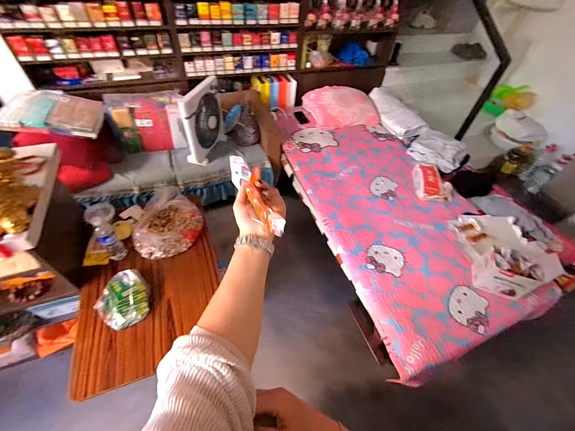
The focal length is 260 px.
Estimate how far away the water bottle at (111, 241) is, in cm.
102.0
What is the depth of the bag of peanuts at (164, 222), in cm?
116.1
